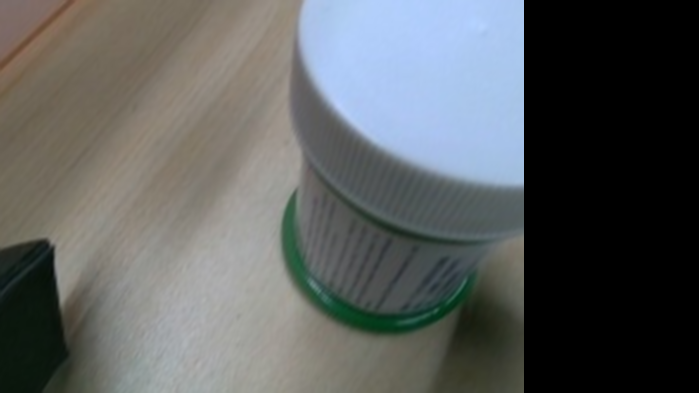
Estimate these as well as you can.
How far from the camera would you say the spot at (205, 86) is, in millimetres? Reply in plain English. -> Close to 128 millimeters.
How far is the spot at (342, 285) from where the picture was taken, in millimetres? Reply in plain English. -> Around 90 millimeters.
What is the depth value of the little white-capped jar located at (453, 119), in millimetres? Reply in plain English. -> It's about 53 millimeters away.
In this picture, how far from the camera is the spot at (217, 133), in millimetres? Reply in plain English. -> About 121 millimeters from the camera.
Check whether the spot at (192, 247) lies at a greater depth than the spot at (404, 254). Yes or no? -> Yes.
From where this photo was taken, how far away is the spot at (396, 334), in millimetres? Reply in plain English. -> Looks like 98 millimeters.
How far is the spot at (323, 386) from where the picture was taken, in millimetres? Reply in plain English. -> That's 93 millimeters.
